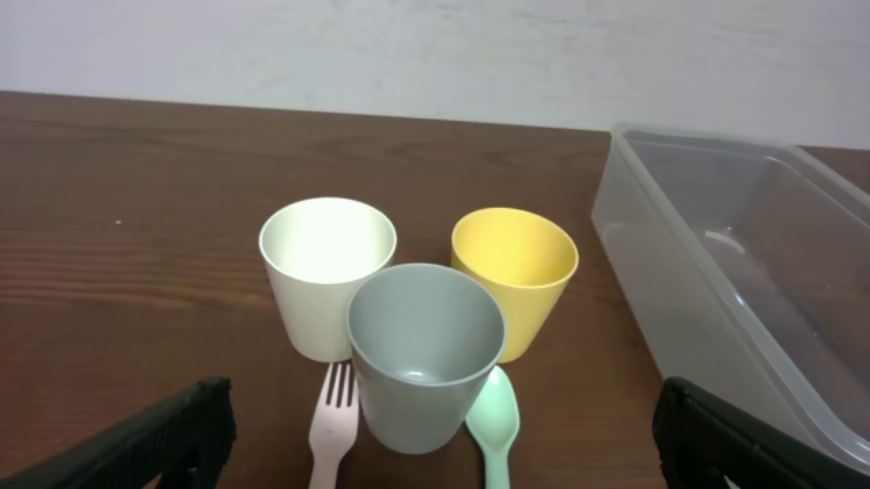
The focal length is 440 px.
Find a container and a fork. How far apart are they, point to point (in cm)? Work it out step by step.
Container: pixel (729, 219), depth ~ 45.0 cm
Fork: pixel (331, 436), depth ~ 24.2 cm
Gap in the image plane ~ 38.2 cm
Depth gap = 45.0 - 24.2 = 20.8 cm
Straight-line distance = sqrt(gap in the image plane**2 + depth gap**2) = sqrt(38.2**2 + 20.8**2) = 43.5 cm
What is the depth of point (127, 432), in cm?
6.9
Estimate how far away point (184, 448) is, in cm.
8.1
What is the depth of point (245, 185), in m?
0.429
